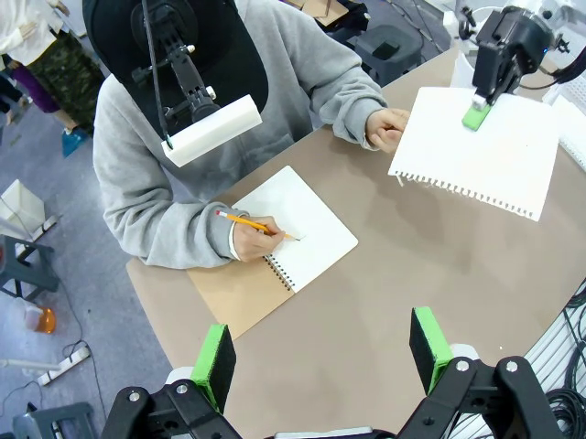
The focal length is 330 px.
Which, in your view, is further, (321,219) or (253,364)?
(321,219)

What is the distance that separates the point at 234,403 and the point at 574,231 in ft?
2.386

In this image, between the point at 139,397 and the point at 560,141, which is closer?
the point at 139,397

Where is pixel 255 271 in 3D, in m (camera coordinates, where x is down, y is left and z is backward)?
(0.084, 0.064, -0.578)

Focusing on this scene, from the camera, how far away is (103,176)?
555mm

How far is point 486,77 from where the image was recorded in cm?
30.5

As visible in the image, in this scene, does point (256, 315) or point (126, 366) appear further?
point (126, 366)

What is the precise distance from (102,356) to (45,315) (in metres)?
0.473

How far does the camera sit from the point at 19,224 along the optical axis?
1.642m

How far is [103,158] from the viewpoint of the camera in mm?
540

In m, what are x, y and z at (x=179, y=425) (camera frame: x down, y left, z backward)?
(0.068, 0.038, -0.093)

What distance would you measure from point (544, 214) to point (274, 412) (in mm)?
622

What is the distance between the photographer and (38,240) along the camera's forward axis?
1.770m

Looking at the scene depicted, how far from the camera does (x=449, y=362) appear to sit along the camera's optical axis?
10.5cm

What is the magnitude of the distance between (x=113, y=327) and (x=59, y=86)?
1284 mm

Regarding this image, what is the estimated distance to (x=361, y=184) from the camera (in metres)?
0.605

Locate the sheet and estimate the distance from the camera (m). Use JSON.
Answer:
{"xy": [477, 152], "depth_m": 0.346}

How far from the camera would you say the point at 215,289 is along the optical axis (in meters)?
0.579
